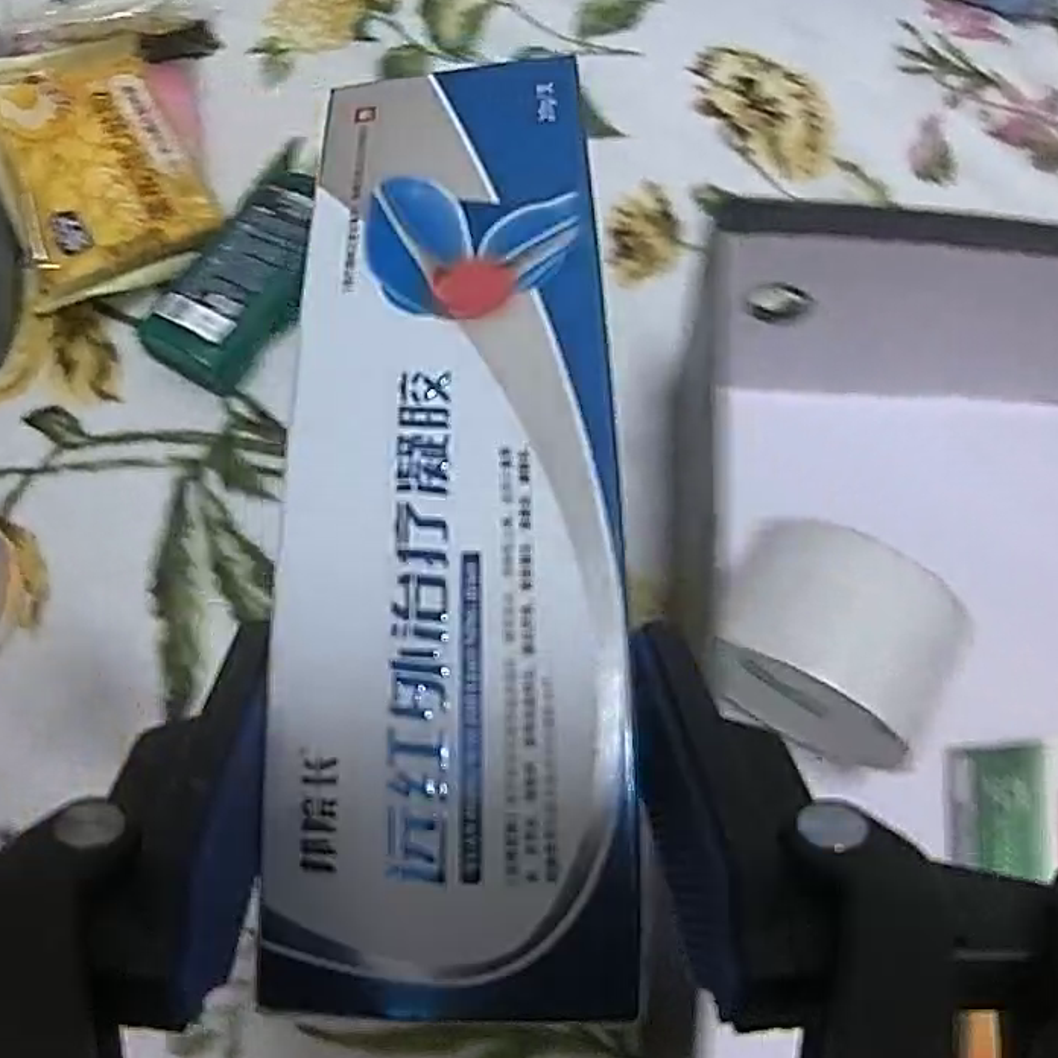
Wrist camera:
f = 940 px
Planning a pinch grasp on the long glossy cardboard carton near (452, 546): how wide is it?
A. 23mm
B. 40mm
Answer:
B.
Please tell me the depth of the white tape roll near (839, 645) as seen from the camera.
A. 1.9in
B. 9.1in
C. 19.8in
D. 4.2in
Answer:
B.
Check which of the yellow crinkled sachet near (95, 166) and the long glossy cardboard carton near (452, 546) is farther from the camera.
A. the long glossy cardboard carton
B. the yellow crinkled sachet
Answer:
B.
